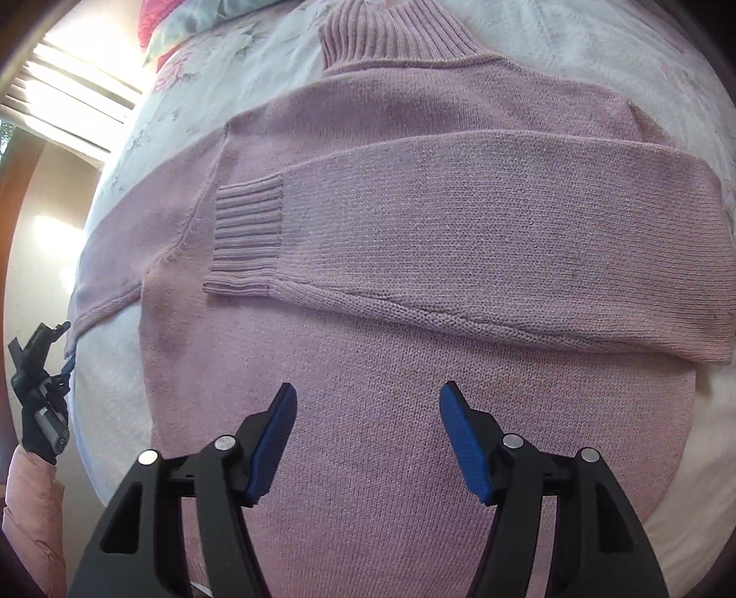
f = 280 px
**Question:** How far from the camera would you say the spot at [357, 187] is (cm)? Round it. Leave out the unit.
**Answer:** 17

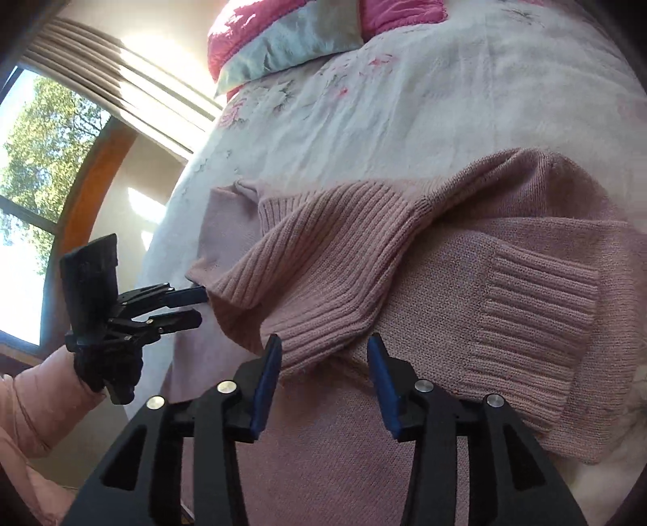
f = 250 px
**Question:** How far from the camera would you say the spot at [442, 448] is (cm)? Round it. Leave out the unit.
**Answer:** 5

